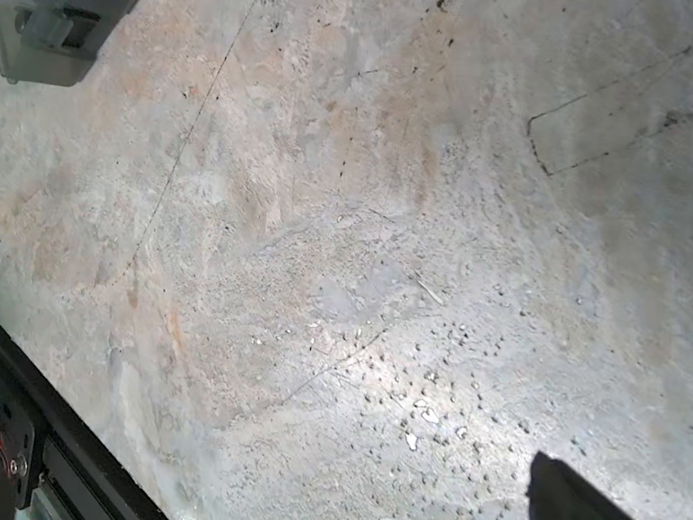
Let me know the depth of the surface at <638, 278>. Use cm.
It's about 17.2 cm away.
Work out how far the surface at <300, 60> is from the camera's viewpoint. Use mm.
The depth is 229 mm.
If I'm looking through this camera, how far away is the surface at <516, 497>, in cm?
Somewhere near 19.5 cm.
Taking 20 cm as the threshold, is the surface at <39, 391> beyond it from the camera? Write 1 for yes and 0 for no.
1
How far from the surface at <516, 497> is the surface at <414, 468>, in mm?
Looks like 36 mm.
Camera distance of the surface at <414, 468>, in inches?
Roughly 8.4 in from the viewpoint.
